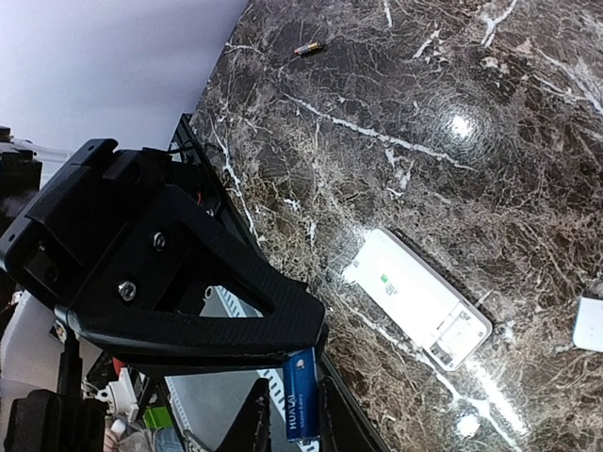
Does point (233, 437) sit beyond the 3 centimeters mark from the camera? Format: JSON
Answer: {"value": true}
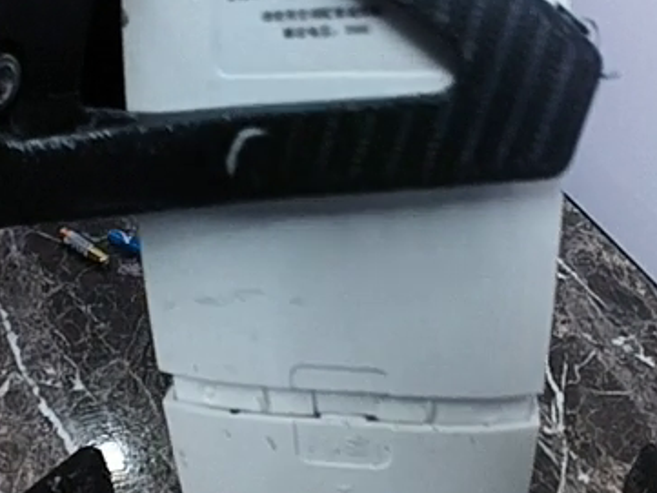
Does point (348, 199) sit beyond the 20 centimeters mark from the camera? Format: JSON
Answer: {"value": false}
